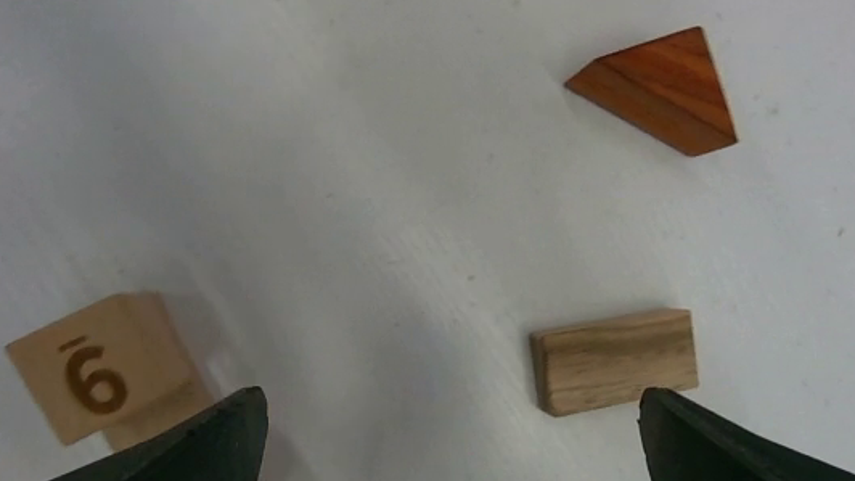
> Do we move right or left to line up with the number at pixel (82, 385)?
Left, no doubt.
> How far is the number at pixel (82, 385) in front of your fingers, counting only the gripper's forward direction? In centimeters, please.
Estimated 0.6 cm.
